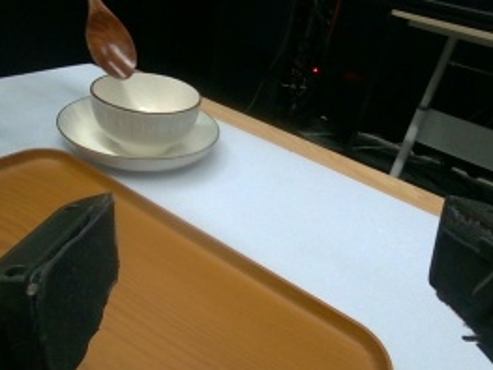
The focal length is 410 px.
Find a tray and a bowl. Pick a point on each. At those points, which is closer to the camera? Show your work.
Tray: pixel (222, 348), depth ≈ 26.3 cm
Bowl: pixel (145, 119), depth ≈ 39.0 cm
Compare the depths: 26.3 < 39.0
Closer to the camera: tray
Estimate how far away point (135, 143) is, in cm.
41.2
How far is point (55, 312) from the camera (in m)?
0.067
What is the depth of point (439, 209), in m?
0.507
